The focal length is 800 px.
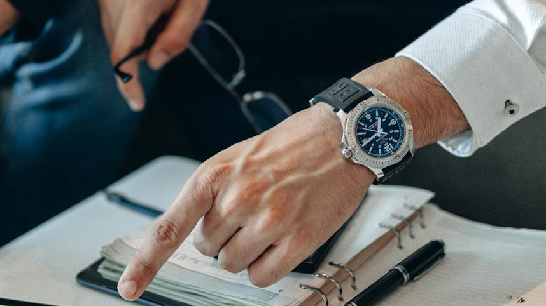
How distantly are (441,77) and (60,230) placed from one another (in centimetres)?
45

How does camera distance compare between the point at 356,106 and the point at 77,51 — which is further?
the point at 77,51

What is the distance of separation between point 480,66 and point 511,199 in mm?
340

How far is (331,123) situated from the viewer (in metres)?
0.74

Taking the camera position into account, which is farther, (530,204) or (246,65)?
(246,65)

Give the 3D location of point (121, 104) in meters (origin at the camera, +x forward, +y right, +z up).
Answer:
(1.25, -0.24, 0.08)

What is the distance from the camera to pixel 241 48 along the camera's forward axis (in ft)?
4.16

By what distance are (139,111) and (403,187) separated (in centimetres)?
52

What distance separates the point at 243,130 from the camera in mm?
1253

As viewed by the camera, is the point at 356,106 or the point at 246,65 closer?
the point at 356,106

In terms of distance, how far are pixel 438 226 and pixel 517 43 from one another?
194 millimetres

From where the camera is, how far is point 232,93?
3.98 feet

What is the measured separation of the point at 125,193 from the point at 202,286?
0.31 meters

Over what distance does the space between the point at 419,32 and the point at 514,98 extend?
1.80 ft

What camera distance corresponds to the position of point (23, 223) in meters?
1.25

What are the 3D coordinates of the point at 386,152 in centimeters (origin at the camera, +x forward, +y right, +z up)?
(74, 10, 0)

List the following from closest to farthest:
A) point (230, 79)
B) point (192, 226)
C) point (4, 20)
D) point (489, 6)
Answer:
point (192, 226) → point (489, 6) → point (4, 20) → point (230, 79)

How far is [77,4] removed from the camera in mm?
1205

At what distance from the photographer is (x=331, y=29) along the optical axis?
4.49 ft

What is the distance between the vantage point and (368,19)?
4.46 ft

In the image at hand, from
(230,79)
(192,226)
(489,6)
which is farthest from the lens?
(230,79)

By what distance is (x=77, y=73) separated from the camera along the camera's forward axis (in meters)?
1.19

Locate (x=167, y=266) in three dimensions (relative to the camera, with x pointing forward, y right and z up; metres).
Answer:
(0.76, -0.10, -0.11)
